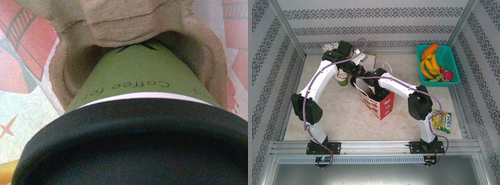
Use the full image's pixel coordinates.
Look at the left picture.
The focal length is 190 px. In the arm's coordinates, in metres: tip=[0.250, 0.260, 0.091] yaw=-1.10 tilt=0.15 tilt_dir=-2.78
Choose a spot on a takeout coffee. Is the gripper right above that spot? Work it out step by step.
Takeout coffee: at (146, 85)
Going straight down, the gripper lands at: (148, 72)
Offset right in the image ≈ -0.001 m
Offset up in the image ≈ 0.047 m, ignoring height (the point only appears below the landing spot because of the viewpoint)
Image right, in the arm's axes = (cos(yaw), sin(yaw)) = (cos(-1.10), sin(-1.10)) = (0.454, -0.891)
Image up, in the arm's axes = (-sin(yaw), cos(yaw)) = (0.891, 0.454)
Move = offset right × image right + offset up × image up = -0.001 × (0.454, -0.891) + 0.047 × (0.891, 0.454) = (0.041, 0.022) m
New position = tip + move = (0.250, 0.260) + (0.041, 0.022) = (0.291, 0.282) m
Distance to move = √(0.041² + 0.022²) = 0.047 m
Lined up (within 0.02 m)? 0.047 ≥ 0.02, so no
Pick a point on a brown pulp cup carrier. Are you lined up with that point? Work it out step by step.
Brown pulp cup carrier: at (136, 8)
Going straight down, the gripper lands at: (148, 72)
Offset right in the image ≈ -0.006 m
Offset up in the image ≈ 0.060 m
Image right, in the arm's axes = (cos(yaw), sin(yaw)) = (cos(-1.10), sin(-1.10)) = (0.454, -0.891)
Image up, in the arm's axes = (-sin(yaw), cos(yaw)) = (0.891, 0.454)
Move = offset right × image right + offset up × image up = -0.006 × (0.454, -0.891) + 0.060 × (0.891, 0.454) = (0.051, 0.033) m
New position = tip + move = (0.250, 0.260) + (0.051, 0.033) = (0.301, 0.293) m
Distance to move = √(0.051² + 0.033²) = 0.061 m
Lined up (within 0.02 m)? 0.061 ≥ 0.02, so no
